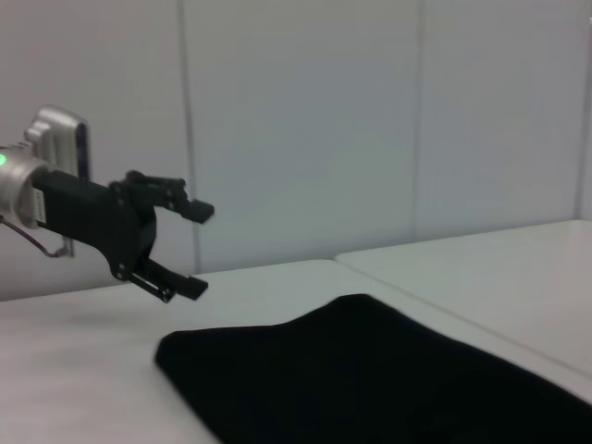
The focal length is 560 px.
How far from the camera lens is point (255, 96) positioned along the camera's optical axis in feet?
2.689

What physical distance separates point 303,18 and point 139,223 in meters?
0.474

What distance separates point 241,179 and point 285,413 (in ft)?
1.529

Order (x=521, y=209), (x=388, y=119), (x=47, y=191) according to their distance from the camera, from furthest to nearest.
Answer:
1. (x=521, y=209)
2. (x=388, y=119)
3. (x=47, y=191)

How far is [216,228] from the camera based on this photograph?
0.831 m

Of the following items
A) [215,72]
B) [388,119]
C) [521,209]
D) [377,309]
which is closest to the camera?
[377,309]

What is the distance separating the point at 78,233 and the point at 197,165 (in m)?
0.317

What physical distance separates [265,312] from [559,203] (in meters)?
0.760

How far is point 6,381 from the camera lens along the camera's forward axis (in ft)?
1.622

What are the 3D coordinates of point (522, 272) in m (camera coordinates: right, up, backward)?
(0.318, -0.071, -0.815)

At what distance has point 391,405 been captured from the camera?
0.441 metres

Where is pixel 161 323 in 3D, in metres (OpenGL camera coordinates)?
(-0.156, -0.111, -0.625)

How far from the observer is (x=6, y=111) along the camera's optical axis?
2.240ft

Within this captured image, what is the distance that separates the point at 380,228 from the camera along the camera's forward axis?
3.177ft

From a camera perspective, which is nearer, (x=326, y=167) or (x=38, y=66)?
(x=38, y=66)

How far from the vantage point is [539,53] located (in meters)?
1.041

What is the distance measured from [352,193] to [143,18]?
411 mm

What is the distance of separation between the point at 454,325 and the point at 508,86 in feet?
1.917

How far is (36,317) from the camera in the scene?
0.642 metres

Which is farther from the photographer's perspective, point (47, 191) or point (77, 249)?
point (77, 249)

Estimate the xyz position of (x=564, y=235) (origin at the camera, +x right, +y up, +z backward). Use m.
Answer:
(0.485, -0.022, -1.043)

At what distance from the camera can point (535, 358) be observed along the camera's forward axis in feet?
1.750

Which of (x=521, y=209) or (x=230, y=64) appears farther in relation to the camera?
(x=521, y=209)
